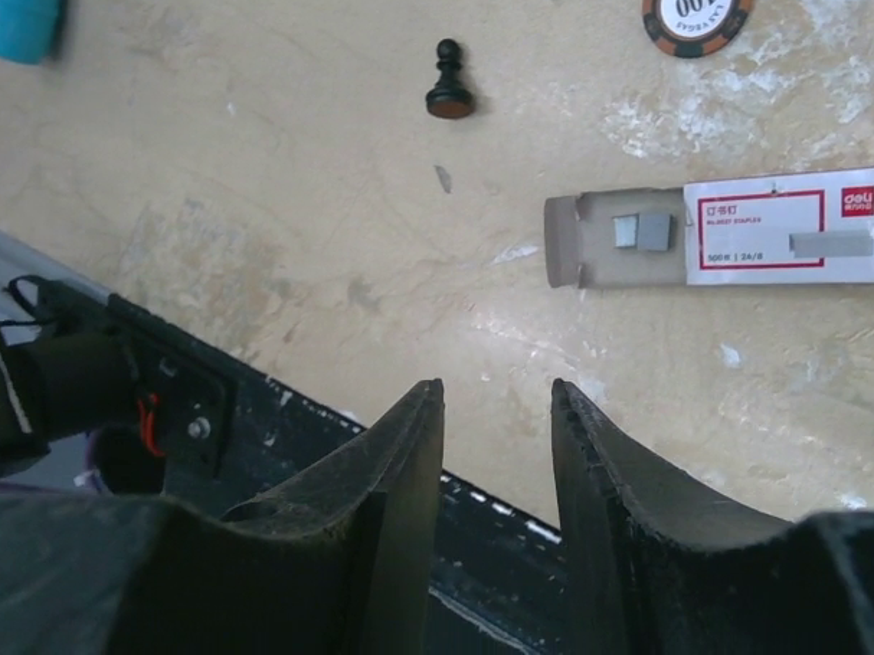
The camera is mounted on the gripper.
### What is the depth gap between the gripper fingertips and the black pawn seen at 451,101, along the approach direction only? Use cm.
About 17 cm.

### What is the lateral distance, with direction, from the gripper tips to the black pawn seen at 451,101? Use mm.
Close to 18 mm left.

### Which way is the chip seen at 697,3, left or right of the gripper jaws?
Pretty sure it's right.

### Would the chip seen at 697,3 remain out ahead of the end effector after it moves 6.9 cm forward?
yes

